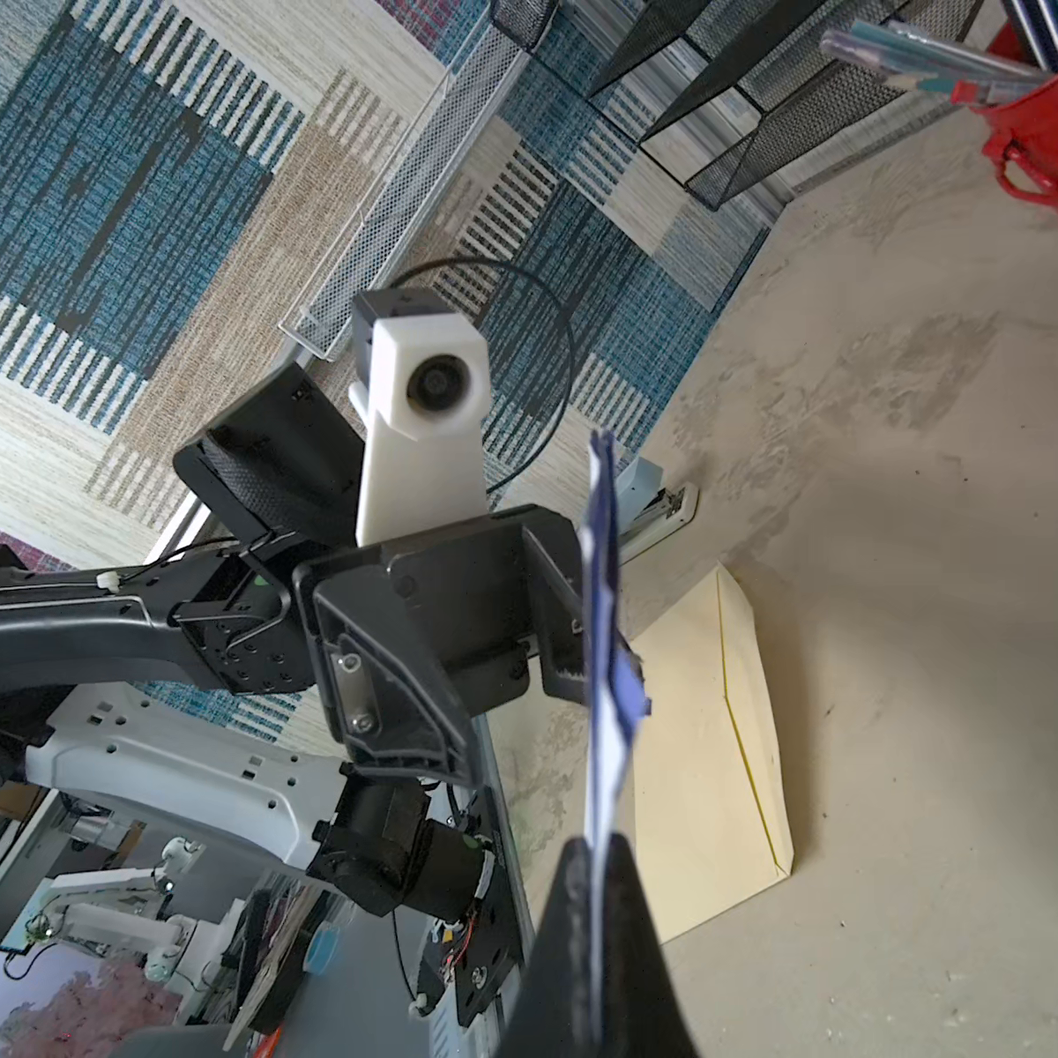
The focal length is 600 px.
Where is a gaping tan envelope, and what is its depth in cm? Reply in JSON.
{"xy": [711, 843], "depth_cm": 33.8}
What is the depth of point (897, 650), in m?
0.301
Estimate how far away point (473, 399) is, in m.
0.202
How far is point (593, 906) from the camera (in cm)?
7.5
